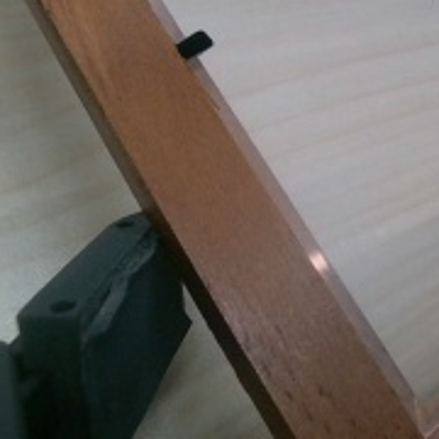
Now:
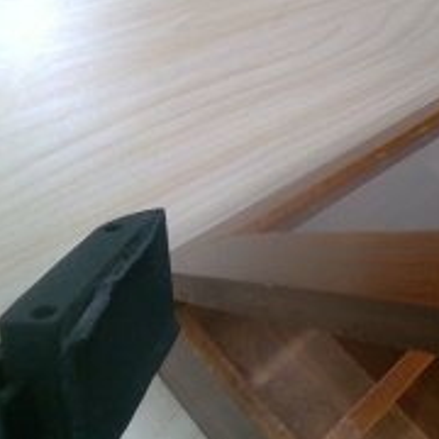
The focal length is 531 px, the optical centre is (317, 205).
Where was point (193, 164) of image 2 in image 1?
[386, 186]
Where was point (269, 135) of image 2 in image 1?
out of view
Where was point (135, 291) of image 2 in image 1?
on the gripper
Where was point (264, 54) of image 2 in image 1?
out of view
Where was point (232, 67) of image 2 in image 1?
[434, 29]
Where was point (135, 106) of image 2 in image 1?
[304, 58]
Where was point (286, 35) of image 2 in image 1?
out of view
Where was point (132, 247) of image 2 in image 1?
on the gripper
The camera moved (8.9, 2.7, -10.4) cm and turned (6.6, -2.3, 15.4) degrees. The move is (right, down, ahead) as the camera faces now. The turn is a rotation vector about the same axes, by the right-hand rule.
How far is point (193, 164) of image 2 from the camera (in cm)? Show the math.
In image 1: (386, 186)
Lens distortion: small
Corrected for the turn = (386, 186) rotated by (-6.6, 2.3, -15.4) degrees = (408, 226)
Disparity in x = 408 - 193 = 215 px
Pixels from centre = 408 - 317 = 91 px
Depth = (focal length · move right - pixels from centre · move ahead) / disparity = (531 · 8.9 - 91 · (-10.4)) / 215 = (4725.9 - (-946.4)) / 215 = 5672.3 / 215 = 26.4 cm
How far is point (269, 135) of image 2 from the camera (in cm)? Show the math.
In image 1: out of view, so can't triangulate
Depth ≈ 29.3 cm
